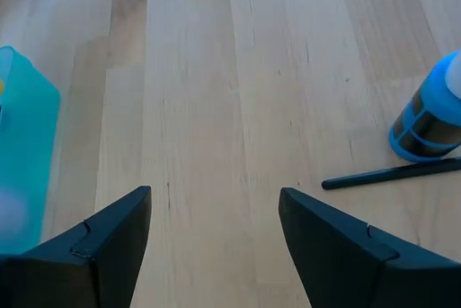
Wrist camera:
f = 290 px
Facing the lens head-on, would the blue paint bottle at pixel column 431, row 128 be off to your right or left?
left
If a marble started at the blue paint bottle at pixel column 431, row 128 and rolled straight toward the right edge of the photo, would it cross the photo's centre line?
no
